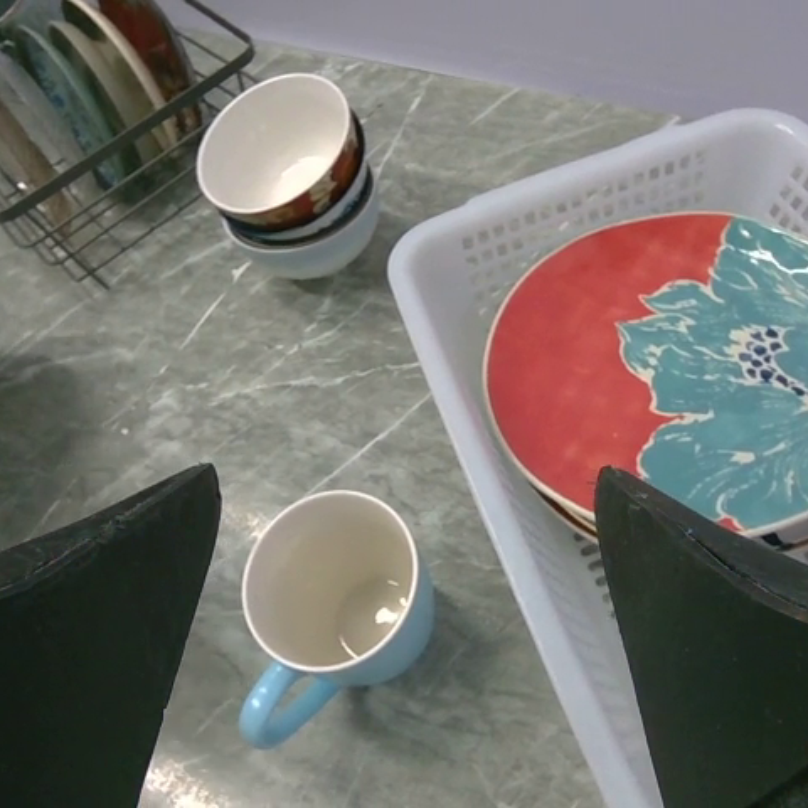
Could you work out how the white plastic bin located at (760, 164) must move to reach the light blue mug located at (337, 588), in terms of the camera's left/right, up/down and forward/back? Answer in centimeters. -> left 25.6 / down 25.1 / back 3.5
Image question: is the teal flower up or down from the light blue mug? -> up
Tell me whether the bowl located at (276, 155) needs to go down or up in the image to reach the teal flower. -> down
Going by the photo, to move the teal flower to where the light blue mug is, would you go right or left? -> left
